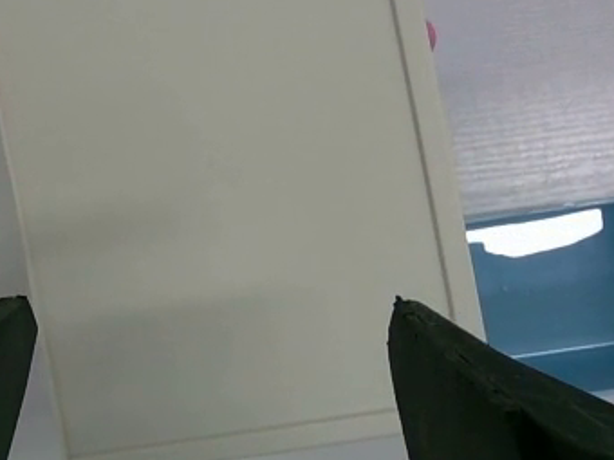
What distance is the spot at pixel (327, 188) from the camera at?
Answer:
26.9 cm.
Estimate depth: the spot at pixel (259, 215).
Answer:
27.0 cm.
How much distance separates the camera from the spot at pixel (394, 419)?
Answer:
27.0 cm.
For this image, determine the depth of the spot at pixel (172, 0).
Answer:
26.8 cm.
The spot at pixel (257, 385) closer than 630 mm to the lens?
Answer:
Yes.
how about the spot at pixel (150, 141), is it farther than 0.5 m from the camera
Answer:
No.
